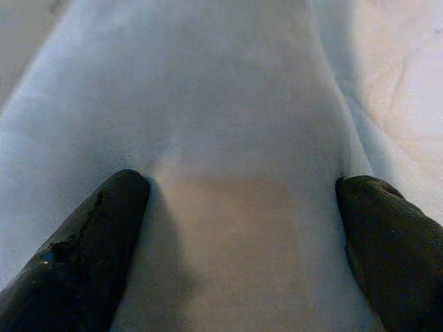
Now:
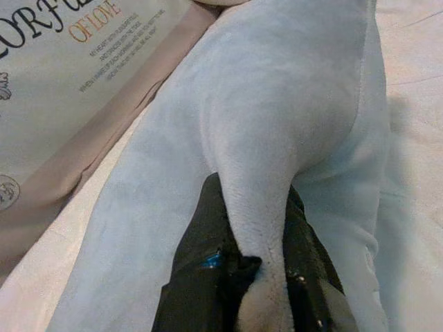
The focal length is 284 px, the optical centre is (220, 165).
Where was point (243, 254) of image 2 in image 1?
moved
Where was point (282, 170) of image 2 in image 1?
moved
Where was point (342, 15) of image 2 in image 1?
out of view
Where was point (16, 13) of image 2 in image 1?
out of view
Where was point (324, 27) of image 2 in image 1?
out of view
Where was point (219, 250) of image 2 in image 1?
on the gripper
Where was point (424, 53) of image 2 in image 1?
out of view
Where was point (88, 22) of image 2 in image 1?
out of view
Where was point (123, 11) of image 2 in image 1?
out of view
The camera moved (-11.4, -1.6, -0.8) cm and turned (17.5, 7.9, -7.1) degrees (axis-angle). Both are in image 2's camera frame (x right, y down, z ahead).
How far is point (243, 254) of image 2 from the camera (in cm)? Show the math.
Same point in image 1: it moved, so can't triangulate
Depth: about 6.0 cm
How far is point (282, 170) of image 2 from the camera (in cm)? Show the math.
Same point in image 1: it moved, so can't triangulate
Depth: about 7.1 cm
